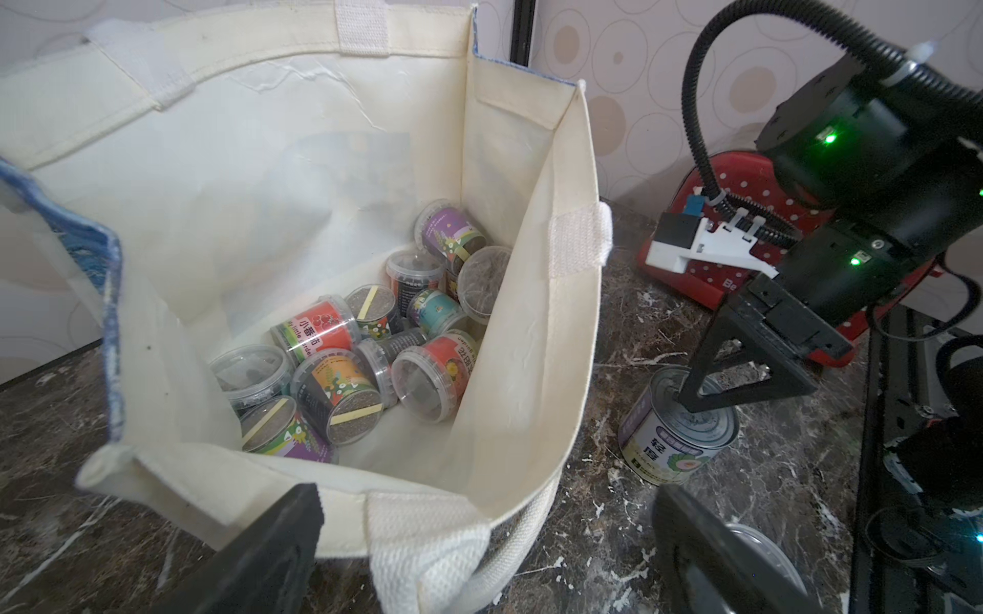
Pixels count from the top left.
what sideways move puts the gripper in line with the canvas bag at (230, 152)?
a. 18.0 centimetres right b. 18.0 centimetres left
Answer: b.
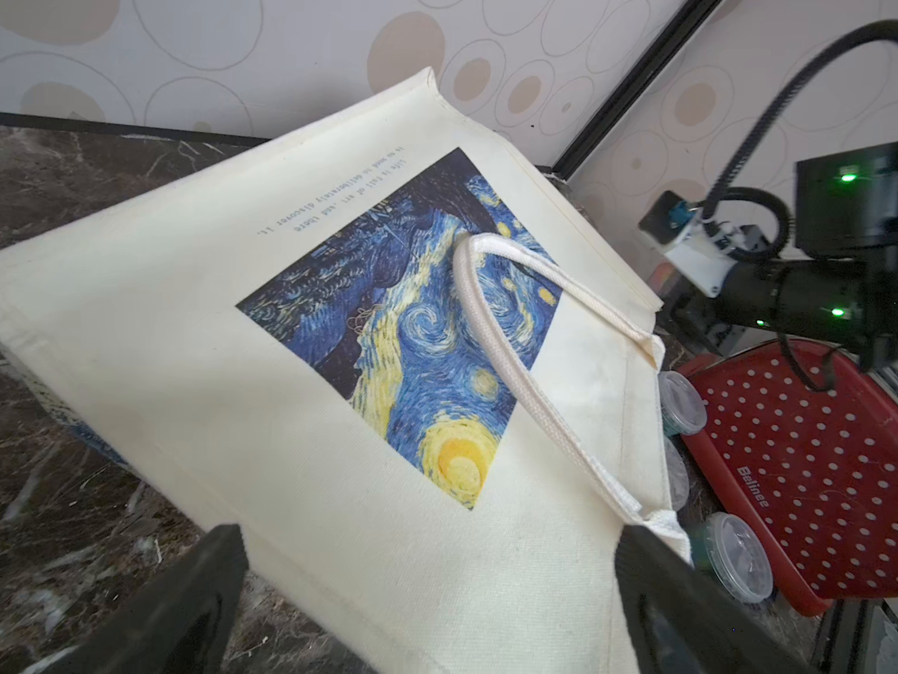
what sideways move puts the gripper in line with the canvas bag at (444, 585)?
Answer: 0.6 centimetres right
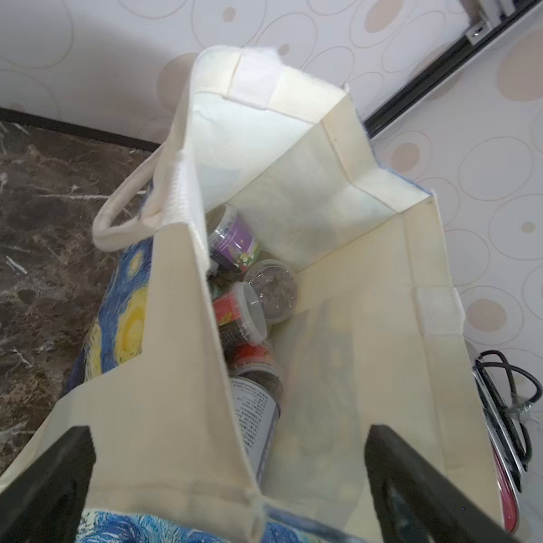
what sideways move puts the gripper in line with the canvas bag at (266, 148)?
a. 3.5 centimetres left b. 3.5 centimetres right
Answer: b.
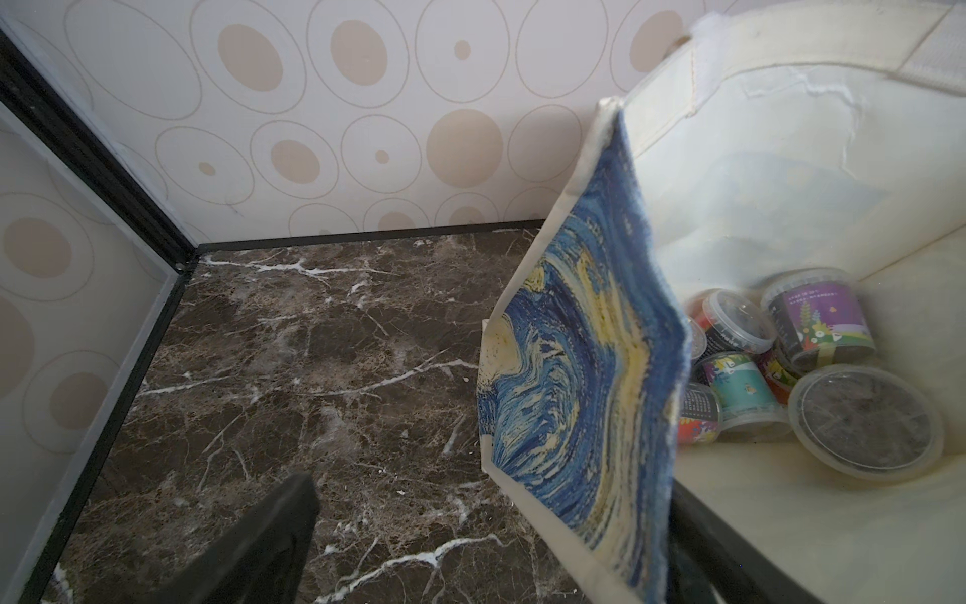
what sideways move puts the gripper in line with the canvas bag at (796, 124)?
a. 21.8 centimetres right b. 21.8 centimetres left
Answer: a.
